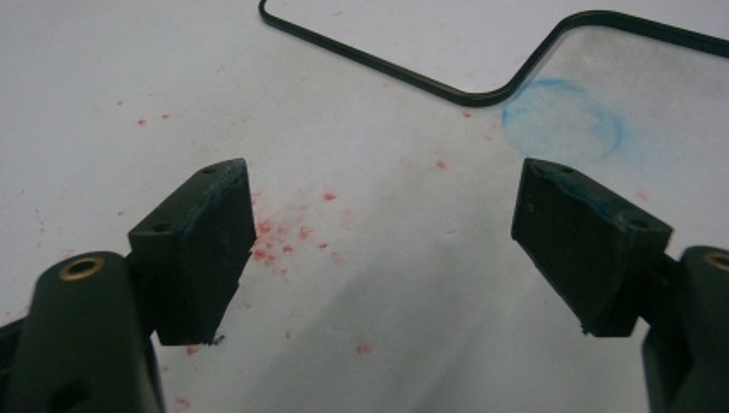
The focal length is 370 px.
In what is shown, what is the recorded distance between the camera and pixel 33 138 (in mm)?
185

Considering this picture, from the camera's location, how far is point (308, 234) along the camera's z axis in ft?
0.447

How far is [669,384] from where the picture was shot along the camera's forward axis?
0.063m

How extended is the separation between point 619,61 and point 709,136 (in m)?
0.049

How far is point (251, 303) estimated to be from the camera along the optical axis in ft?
0.410

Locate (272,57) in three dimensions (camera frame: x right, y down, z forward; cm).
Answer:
(-4.8, -7.8, 19.6)

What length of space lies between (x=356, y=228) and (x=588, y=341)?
3.13 inches

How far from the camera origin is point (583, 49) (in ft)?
0.557

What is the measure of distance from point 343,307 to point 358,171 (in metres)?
0.055

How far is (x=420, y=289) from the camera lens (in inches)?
4.75

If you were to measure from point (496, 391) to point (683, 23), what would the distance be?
0.181 m

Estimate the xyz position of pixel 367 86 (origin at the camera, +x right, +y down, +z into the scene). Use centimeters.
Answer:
(0.2, -5.6, 17.4)

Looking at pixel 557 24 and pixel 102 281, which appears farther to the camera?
pixel 557 24

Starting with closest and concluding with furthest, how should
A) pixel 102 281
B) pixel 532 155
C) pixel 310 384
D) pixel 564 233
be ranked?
pixel 102 281 → pixel 564 233 → pixel 310 384 → pixel 532 155

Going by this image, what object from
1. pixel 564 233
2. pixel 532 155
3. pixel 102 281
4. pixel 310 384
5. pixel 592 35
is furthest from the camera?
pixel 592 35

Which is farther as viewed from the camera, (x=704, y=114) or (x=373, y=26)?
(x=373, y=26)

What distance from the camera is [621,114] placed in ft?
0.485

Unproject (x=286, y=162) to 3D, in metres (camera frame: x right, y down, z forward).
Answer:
(-0.032, -0.018, 0.156)

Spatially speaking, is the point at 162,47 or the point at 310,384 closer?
the point at 310,384

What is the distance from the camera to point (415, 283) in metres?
0.122

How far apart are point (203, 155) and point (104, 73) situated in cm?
10.2

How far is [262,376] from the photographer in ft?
0.368
